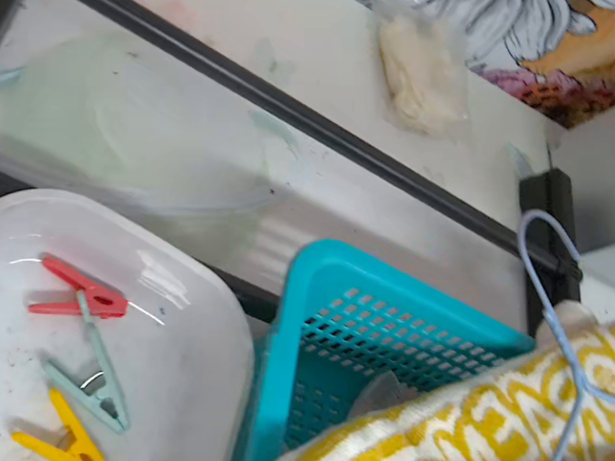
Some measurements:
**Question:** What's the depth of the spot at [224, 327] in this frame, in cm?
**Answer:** 30.1 centimeters

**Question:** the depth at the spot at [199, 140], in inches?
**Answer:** 15.6 inches

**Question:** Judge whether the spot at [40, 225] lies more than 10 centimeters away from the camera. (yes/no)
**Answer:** yes

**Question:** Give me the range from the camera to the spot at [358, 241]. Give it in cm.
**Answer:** 46.0 centimeters

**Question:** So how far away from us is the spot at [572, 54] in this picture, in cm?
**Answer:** 65.8 centimeters

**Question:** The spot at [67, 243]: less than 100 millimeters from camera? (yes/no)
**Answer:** no

